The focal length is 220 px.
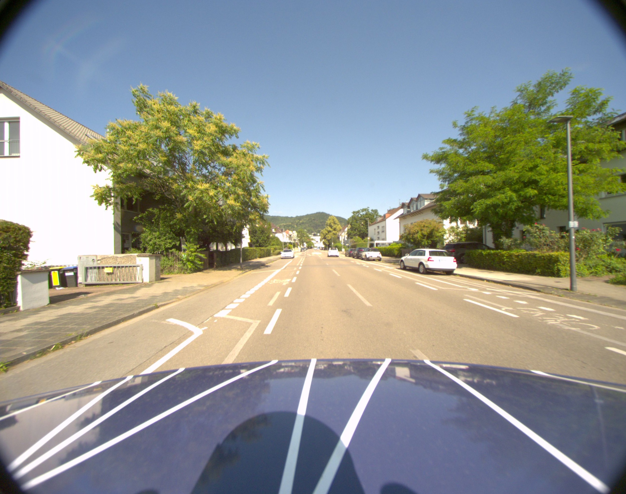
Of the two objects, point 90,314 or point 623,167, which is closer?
point 90,314

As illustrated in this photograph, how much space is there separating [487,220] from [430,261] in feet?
21.0

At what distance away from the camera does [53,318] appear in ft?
17.6

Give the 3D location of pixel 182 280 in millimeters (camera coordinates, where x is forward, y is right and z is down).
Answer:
(11387, -6824, 1611)

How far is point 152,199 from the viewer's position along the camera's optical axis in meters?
17.2

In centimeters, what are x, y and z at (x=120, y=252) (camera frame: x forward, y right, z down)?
(1352, -1190, 16)

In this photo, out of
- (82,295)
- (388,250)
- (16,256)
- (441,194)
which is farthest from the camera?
(388,250)

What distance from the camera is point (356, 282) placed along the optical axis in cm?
1010

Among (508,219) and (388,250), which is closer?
(508,219)

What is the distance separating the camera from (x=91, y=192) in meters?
10.6

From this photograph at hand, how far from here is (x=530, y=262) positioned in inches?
428

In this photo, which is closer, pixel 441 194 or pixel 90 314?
pixel 90 314

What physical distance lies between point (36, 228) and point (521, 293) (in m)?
24.5

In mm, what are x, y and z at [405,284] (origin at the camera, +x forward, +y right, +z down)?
(9642, 4014, 1530)

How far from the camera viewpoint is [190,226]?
1373cm

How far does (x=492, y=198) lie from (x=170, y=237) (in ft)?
62.6

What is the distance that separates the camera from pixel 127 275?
9.45 metres

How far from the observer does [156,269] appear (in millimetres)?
10042

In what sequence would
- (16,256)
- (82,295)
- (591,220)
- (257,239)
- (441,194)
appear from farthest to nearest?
(257,239), (441,194), (591,220), (82,295), (16,256)

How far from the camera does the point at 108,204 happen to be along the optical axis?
11418 mm

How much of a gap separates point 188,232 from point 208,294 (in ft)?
29.2

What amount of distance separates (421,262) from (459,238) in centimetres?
1383

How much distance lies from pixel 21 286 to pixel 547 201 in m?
20.3
